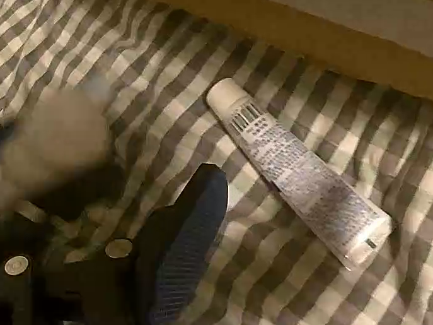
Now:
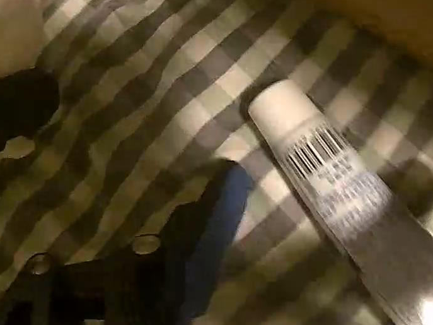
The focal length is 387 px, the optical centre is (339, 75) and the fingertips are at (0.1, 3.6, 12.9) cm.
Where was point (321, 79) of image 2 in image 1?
[252, 75]
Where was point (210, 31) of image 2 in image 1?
[181, 56]
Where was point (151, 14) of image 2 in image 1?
[144, 52]
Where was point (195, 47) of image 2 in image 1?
[173, 68]
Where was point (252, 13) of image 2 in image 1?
[206, 42]
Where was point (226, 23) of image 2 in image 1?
[191, 50]
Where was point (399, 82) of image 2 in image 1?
[300, 71]
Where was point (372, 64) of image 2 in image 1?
[282, 62]
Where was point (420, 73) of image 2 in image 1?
[312, 64]
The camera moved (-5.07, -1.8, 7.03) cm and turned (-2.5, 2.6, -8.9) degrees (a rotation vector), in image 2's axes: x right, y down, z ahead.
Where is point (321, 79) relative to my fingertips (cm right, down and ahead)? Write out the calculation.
In image 1: (252, 75)
Lens distortion: small
Without the rotation = (252, 75) rotated by (2.5, -2.6, 8.9) degrees = (236, 43)
Disparity in x = 236 - 321 = -85 px
Pixels from centre = 236 - 339 = -103 px
Depth = (focal length * move right - pixels from centre * move ahead) / disparity = (387 * (-5.07) - (-103) * 7.03) / (-85) = (-1962.09 - (-724.09)) / (-85) = -1238 / (-85) = 14.6 cm
Right of the camera = (x - centre x) * depth / focal length = (321 - 339) * 14.6 / 387 = -0.7 cm
Down from the camera = (y - centre y) * depth / focal length = (79 - 75) * 14.6 / 387 = 0.2 cm
From the fingertips = (right, down, depth) - fingertips = (-0.7, 0.2, 14.6) - (0.1, 3.6, 12.9) = (-0.8, -3.4, 1.7) cm
Would closing now pinch that exact spot? no
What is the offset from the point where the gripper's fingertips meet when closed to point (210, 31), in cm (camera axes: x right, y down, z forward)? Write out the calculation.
In image 1: (181, 56)
Lens distortion: too large to triangulate
Estimated depth ~ 13.8 cm
Right of the camera ~ -4.8 cm
Down from the camera ~ -1.6 cm
From the fingertips = (right, down, depth) - fingertips = (-4.8, -1.6, 13.8) - (0.1, 3.6, 12.9) = (-4.9, -5.2, 0.9) cm
Would closing now pinch that exact spot? no
